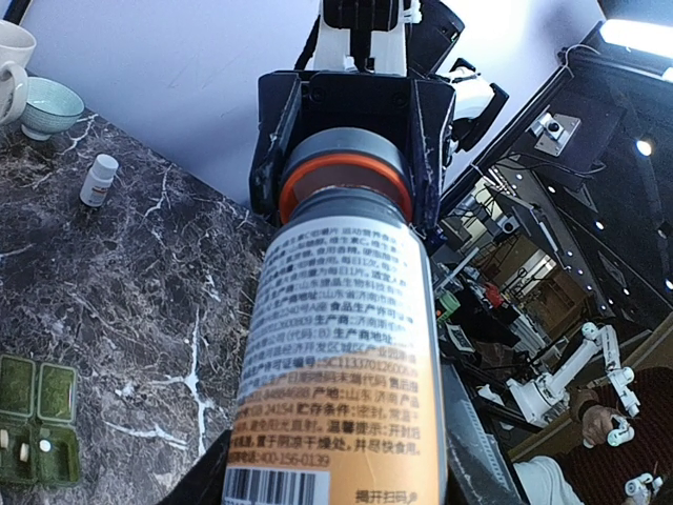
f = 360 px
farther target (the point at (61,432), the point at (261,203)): the point at (61,432)
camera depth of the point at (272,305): 8 centimetres
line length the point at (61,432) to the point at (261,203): 21 centimetres
